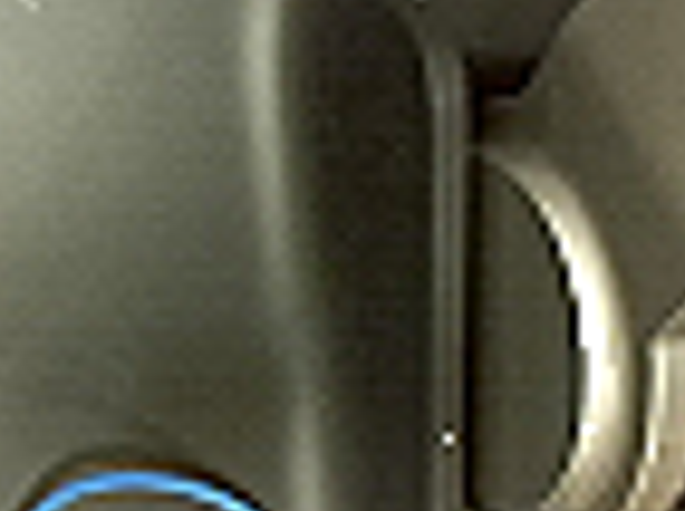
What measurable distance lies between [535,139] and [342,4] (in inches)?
2.53

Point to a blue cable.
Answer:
[149, 486]

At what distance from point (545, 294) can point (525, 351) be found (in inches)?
0.71

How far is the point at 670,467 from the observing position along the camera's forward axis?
193 millimetres

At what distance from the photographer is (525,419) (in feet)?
0.711

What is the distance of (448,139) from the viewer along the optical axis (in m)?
0.217

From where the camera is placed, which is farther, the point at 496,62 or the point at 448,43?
the point at 496,62

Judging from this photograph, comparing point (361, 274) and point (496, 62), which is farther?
point (496, 62)

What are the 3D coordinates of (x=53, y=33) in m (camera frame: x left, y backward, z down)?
(0.072, -0.226, -0.055)

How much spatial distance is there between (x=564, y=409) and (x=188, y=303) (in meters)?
0.104

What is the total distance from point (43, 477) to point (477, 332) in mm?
121

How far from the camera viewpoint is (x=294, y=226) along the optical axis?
0.245 m

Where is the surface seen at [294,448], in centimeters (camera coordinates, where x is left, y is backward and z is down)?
(1.4, -25.0, 5.7)

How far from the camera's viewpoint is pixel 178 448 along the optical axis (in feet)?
0.781

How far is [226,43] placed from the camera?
0.242 meters

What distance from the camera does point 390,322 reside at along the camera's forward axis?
0.773ft

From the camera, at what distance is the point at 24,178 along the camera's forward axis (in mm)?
223
